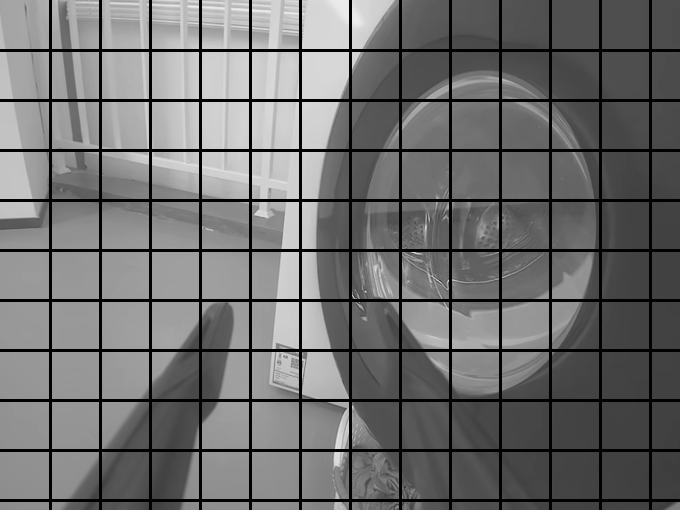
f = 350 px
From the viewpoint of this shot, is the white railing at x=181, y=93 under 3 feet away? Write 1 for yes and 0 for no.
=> 0
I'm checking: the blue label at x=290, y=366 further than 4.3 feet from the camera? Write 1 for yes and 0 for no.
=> 0
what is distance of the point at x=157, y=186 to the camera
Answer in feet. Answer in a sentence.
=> Its depth is about 5.7 feet.
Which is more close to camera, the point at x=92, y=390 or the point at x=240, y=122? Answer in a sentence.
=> The point at x=92, y=390 is the nearer one.
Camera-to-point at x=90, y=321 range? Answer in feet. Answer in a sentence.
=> It's about 2.7 feet away.
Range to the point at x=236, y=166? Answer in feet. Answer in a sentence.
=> It's roughly 5.1 feet from the lens.
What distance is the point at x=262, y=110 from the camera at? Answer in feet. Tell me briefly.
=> 4.7 feet.
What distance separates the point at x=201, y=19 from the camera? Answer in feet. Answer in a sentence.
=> The camera is 4.4 feet from the point at x=201, y=19.
